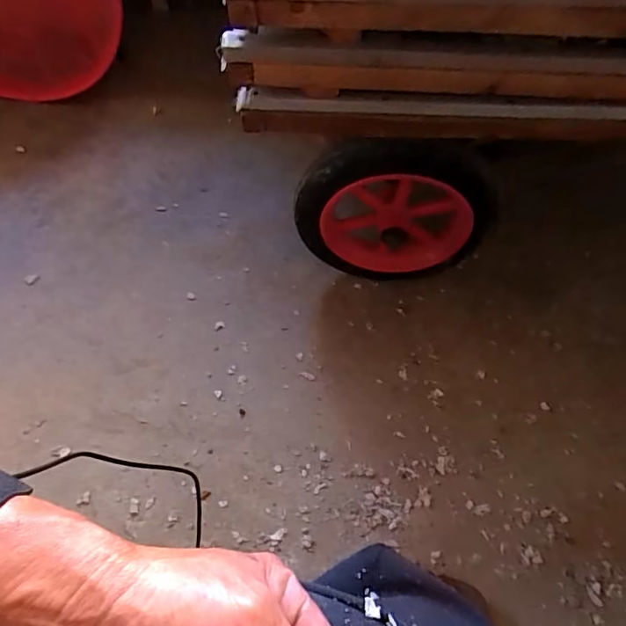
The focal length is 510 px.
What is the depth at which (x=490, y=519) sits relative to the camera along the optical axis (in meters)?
0.672

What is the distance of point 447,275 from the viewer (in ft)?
2.772

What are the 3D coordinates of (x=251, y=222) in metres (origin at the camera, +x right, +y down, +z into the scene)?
(-0.110, -0.162, 0.912)

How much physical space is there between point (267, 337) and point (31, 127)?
2.188 feet

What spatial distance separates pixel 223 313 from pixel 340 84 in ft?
1.468

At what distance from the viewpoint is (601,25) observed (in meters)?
0.410

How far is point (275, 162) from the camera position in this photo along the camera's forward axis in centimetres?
98.3

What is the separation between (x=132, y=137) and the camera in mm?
992

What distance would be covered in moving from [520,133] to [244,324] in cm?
48.6

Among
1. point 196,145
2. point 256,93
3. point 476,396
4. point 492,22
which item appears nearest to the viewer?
point 492,22

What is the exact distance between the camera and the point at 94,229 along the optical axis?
899 mm

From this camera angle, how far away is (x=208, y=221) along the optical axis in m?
0.914

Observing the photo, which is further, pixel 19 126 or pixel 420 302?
pixel 19 126

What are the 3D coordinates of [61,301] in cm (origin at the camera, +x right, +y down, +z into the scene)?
(-40.9, -1.9, 82.4)

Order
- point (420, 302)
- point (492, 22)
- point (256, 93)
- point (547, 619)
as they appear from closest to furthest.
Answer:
point (492, 22) → point (256, 93) → point (547, 619) → point (420, 302)

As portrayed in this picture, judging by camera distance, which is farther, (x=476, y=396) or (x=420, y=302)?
(x=420, y=302)

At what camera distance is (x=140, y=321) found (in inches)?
31.69

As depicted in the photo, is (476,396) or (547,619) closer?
(547,619)

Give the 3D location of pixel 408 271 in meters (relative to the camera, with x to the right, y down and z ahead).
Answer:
(0.150, -0.065, 0.793)

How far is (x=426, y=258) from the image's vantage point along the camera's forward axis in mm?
769

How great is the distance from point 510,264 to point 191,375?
21.70 inches

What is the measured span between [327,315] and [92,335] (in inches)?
14.62

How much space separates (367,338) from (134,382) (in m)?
0.359
